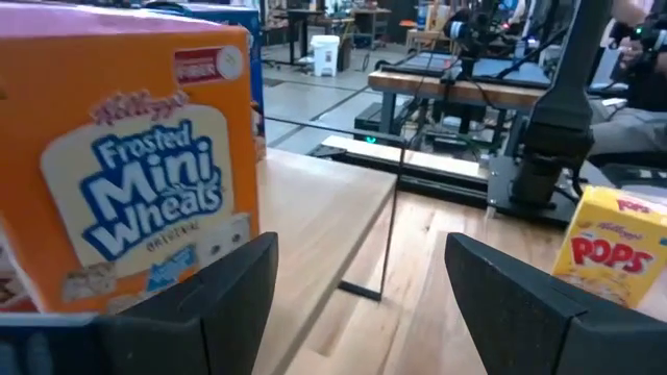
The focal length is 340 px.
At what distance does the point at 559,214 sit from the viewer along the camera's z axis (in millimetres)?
483

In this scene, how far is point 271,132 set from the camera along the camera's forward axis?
3271 millimetres

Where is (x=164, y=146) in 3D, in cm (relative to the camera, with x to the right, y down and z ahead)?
(-5.0, -1.3, 9.9)

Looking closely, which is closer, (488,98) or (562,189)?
(562,189)

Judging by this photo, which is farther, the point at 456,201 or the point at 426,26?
the point at 426,26

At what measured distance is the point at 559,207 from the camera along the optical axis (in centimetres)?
49.5

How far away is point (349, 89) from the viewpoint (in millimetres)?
4773

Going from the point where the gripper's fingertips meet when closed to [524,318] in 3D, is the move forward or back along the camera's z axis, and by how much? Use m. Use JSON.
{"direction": "back", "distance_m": 0.041}

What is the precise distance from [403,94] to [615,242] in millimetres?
1308

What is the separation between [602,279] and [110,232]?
41.1 centimetres

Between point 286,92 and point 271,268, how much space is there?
4719mm

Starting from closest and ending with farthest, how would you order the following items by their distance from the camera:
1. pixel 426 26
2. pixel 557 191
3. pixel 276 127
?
pixel 557 191
pixel 426 26
pixel 276 127

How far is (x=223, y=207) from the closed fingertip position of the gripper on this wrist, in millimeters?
58

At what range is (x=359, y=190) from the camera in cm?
26.5

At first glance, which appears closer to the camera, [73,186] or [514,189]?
[73,186]

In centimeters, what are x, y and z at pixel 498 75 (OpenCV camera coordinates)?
(71.4, -50.3, 146.9)

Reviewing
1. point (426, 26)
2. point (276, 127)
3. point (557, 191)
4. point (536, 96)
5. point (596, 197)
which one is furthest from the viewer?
point (276, 127)

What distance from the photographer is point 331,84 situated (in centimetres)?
501.3

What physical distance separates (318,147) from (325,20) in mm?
5696

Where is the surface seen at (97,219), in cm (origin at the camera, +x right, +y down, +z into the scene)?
(-7.2, 0.9, 10.0)

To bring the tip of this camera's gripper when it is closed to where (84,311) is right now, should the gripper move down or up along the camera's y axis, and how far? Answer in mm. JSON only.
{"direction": "down", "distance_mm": 20}

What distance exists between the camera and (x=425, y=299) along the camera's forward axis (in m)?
0.362

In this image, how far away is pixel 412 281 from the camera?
385mm

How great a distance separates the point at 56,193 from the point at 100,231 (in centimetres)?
1.9

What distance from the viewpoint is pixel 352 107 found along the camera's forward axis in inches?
157.47

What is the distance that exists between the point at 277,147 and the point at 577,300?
9.774 feet

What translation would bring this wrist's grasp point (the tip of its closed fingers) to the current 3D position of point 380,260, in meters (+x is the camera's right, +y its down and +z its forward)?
(0.045, 0.067, 0.305)
